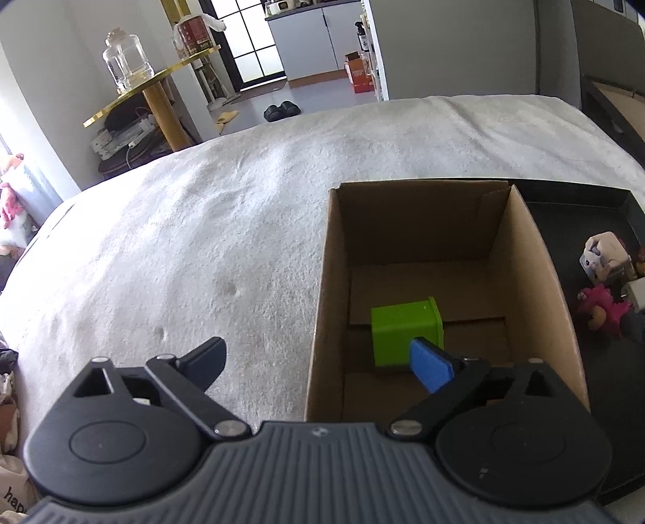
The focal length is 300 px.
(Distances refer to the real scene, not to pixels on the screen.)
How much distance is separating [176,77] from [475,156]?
1.576m

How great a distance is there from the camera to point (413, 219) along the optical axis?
9.09 inches

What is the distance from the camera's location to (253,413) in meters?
0.218

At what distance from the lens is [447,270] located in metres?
0.251

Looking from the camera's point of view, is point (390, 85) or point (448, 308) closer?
point (448, 308)

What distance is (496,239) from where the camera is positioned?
0.223m

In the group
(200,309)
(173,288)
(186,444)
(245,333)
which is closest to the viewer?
(186,444)

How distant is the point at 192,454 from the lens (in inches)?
1.90

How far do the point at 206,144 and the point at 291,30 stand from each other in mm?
2041

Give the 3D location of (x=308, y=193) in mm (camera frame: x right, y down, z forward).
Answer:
(-12, -103, 411)

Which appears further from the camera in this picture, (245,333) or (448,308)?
(245,333)

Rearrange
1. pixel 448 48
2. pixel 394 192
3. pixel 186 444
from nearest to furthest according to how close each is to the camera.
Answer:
pixel 186 444 → pixel 394 192 → pixel 448 48

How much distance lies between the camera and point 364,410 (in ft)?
0.631

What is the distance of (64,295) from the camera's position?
0.427 m

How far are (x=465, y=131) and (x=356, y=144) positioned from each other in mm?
199

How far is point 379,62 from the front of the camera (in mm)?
1241

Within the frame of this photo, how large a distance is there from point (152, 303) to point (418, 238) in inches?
12.58

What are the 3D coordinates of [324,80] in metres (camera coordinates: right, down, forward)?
(0.061, -1.632, 2.246)

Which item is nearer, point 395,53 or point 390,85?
point 395,53

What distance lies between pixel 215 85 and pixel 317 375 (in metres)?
3.261

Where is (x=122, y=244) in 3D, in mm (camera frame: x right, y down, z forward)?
(-363, -43, 473)

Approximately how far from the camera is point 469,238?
0.762ft

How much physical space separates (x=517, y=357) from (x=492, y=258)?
92 millimetres
